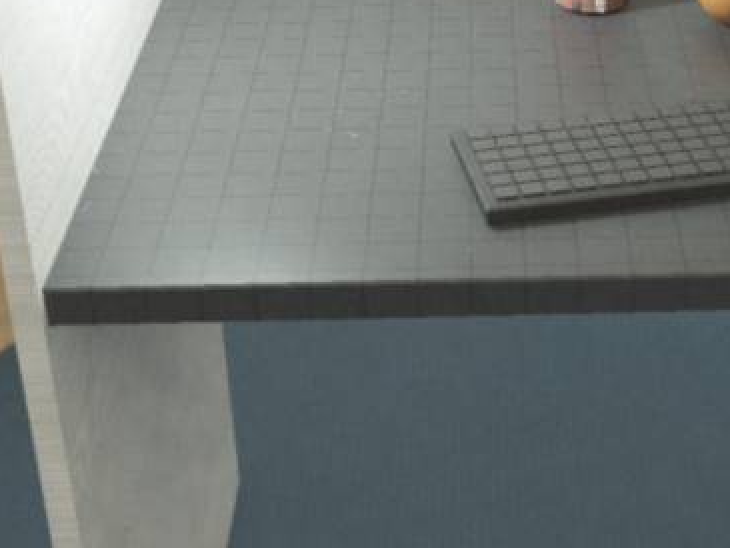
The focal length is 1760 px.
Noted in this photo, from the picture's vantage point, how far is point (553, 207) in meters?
1.23

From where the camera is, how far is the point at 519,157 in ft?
4.19

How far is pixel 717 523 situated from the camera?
6.294 feet

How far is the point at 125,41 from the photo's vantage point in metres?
1.46

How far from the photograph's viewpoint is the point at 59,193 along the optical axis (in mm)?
1235

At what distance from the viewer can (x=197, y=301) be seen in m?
1.18
